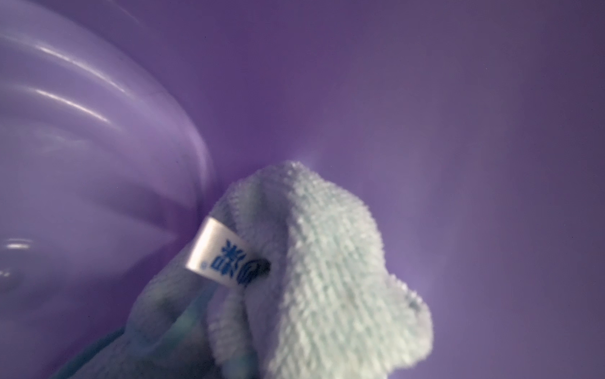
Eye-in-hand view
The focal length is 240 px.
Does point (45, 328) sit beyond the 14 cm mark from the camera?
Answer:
No
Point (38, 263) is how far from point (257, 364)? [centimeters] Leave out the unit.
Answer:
7.7
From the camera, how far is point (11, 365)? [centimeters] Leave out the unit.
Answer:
6.9
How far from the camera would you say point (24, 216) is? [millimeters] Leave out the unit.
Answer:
70
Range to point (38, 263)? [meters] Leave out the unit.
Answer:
0.072
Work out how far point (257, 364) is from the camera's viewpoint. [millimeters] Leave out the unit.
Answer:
57
